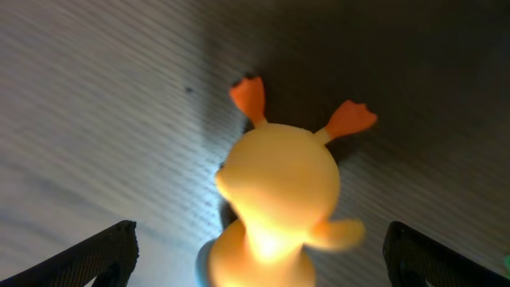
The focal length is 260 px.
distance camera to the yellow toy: 90 mm
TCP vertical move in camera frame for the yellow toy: Up
